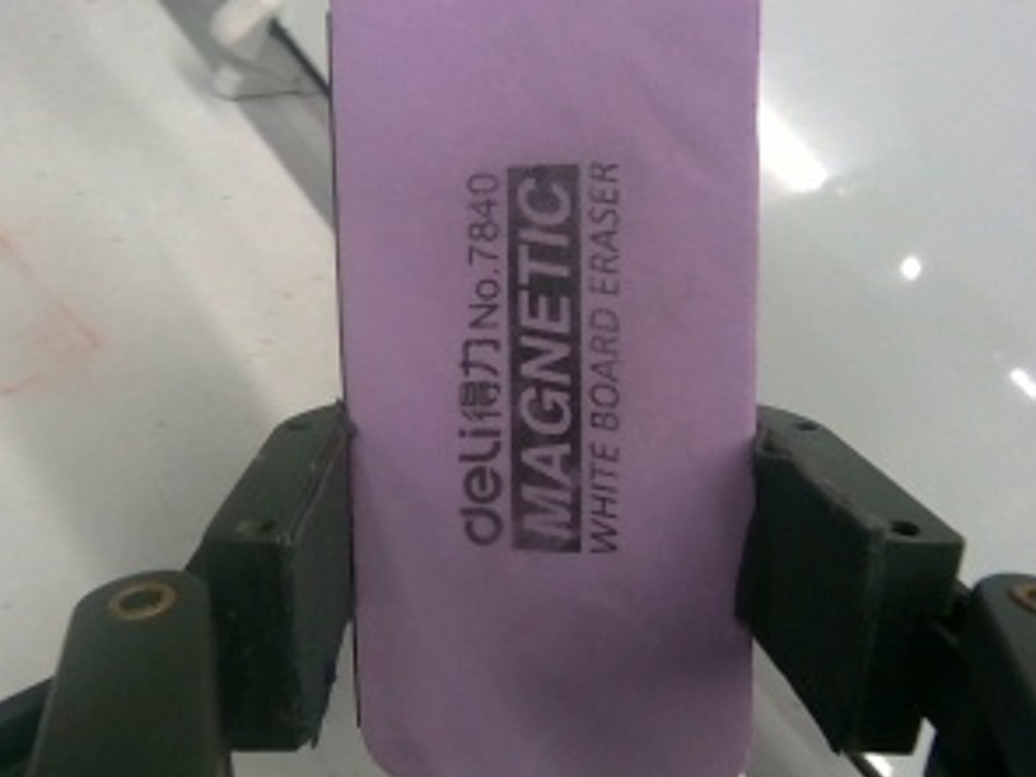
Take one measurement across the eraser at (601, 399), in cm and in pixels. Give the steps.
True span ≈ 4.6 cm
Endpoints: (348, 399), (754, 399)
Apparent span = 754 - 348 = 406 px
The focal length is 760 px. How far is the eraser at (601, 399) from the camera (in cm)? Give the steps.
Distance from the camera = focal length · true span / apparent span = 760 · 4.6 / 406 = 8.6 cm
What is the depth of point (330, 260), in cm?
21.5
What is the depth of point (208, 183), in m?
0.212
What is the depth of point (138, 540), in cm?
15.5
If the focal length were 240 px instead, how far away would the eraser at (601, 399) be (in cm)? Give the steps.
Distance from the camera = focal length · true span / apparent span = 240 · 4.6 / 406 = 2.7 cm
